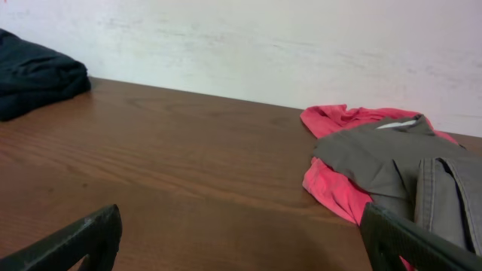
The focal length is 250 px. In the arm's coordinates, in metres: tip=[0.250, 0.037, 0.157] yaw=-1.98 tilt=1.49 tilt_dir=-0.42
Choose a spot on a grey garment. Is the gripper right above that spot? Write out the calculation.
Grey garment: pixel (382, 157)
Spot straight below the gripper: below the image
Gap right in the image ≈ 0.228 m
Gap up in the image ≈ 0.245 m
Image right, in the arm's axes = (cos(yaw), sin(yaw)) = (cos(-1.98), sin(-1.98)) = (-0.398, -0.917)
Image up, in the arm's axes = (-sin(yaw), cos(yaw)) = (0.917, -0.398)
Move = gap right * image right + gap up * image up = 0.228 * (-0.398, -0.917) + 0.245 * (0.917, -0.398) = (0.134, -0.307) m
Goal = tip + move = (0.250, 0.037) + (0.134, -0.307) = (0.384, -0.270) m
Length of the move = sqrt(0.134^2 + (-0.307)^2) = 0.335 m
Lined up (within 0.02 m)? 0.335 >= 0.02, so no
